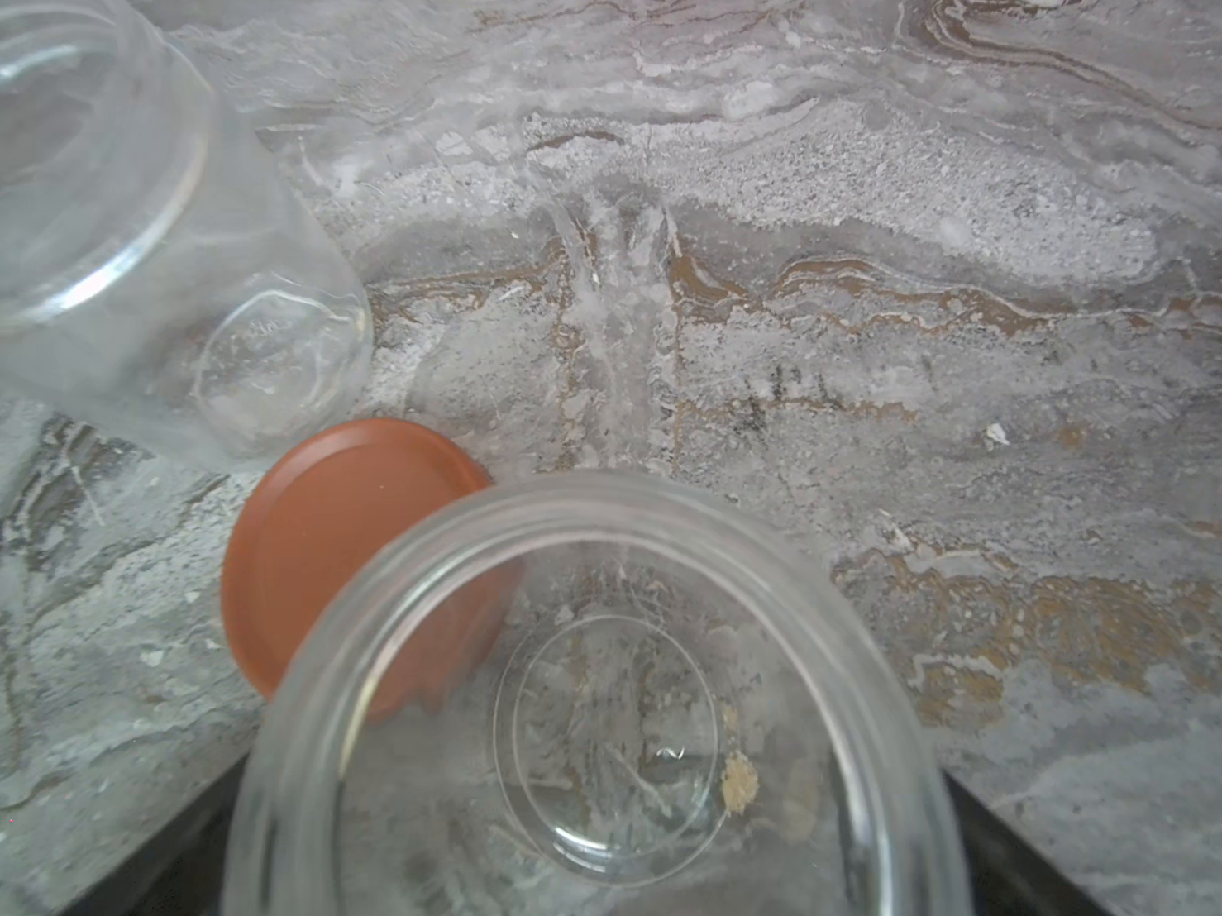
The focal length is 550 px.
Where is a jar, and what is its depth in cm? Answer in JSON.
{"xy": [670, 771], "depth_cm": 15.1}
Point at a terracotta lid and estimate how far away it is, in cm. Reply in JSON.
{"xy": [379, 472], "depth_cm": 17.2}
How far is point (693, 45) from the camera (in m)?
0.24
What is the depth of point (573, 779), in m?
0.15
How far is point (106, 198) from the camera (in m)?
0.12
